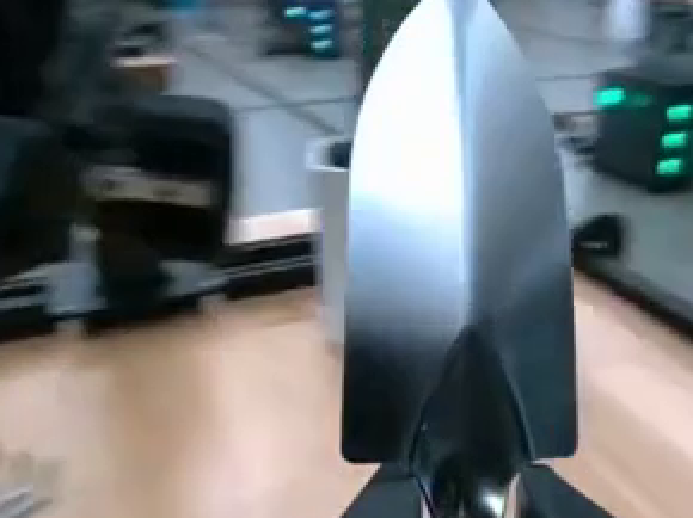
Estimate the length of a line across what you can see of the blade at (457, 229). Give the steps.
Real size ≈ 3.2 cm
Opposite edges: (350, 229), (567, 229)
Apparent size = 567 - 350 = 217 px
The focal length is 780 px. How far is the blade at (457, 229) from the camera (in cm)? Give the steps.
Distance = focal length · real size / apparent size = 780 · 3.2 / 217 = 11.5 cm
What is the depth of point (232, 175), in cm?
29.2
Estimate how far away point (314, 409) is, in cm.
49.5
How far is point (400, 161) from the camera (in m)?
0.113
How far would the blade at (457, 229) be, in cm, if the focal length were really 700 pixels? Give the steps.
Distance = focal length · real size / apparent size = 700 · 3.2 / 217 = 10.3 cm
